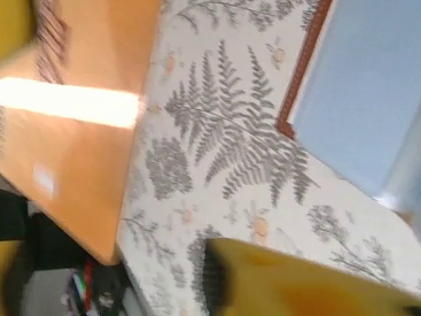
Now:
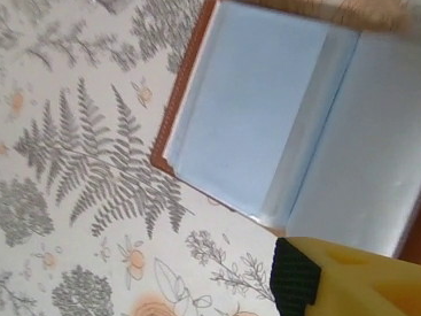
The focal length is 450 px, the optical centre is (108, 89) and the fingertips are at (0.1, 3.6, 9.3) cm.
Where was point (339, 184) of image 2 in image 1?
out of view
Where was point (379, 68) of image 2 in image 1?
out of view
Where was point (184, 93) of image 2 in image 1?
[312, 53]
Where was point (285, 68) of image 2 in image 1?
out of view
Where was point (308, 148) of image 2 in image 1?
out of view
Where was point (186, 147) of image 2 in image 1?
[307, 112]
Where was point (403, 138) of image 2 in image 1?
out of view
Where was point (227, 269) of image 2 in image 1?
[349, 251]
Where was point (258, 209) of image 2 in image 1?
[379, 189]
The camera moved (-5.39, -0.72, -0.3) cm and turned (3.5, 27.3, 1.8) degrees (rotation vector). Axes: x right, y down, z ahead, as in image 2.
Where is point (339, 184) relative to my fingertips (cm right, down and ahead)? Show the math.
Match in image 1: out of view, so can't triangulate
Depth ≈ 19.3 cm
Right of the camera = (x − centre x) × depth / focal length = (339 − 108) × 19.3 / 450 = 9.9 cm
Down from the camera = (y − centre y) × depth / focal length = (184 − 89) × 19.3 / 450 = 4.1 cm
Offset = (right, down, depth) − fingertips = (9.9, 4.1, 19.3) − (0.1, 3.6, 9.3) = (9.8, 0.5, 10.0) cm
Between the fingers? no
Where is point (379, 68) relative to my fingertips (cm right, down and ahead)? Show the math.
Match in image 1: out of view, so can't triangulate
Depth ≈ 18.5 cm
Right of the camera ≈ 11.3 cm
Down from the camera ≈ -0.9 cm
Offset = (right, down, depth) − fingertips = (11.3, -0.9, 18.5) − (0.1, 3.6, 9.3) = (11.2, -4.5, 9.2) cm
Between the fingers? no
